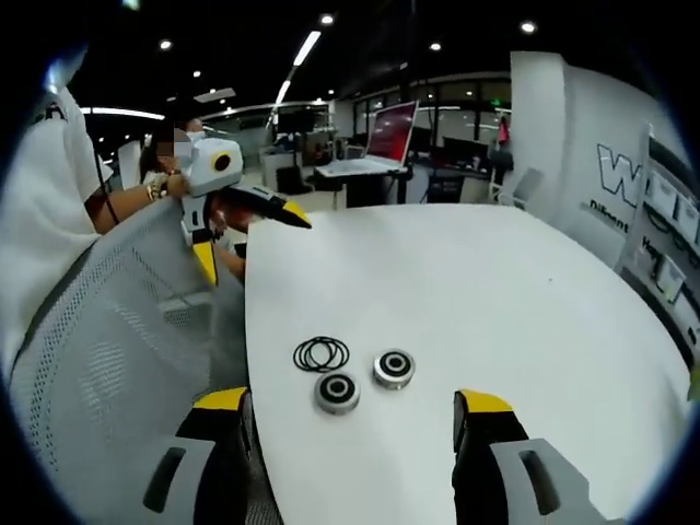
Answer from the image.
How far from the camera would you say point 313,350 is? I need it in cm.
24.6 centimetres
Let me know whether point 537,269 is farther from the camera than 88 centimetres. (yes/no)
No
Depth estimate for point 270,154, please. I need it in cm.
278.7 centimetres
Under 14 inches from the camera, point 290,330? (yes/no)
Yes
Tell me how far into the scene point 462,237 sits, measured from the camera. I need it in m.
0.513 metres
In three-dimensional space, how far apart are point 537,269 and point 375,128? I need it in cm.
77.0 centimetres
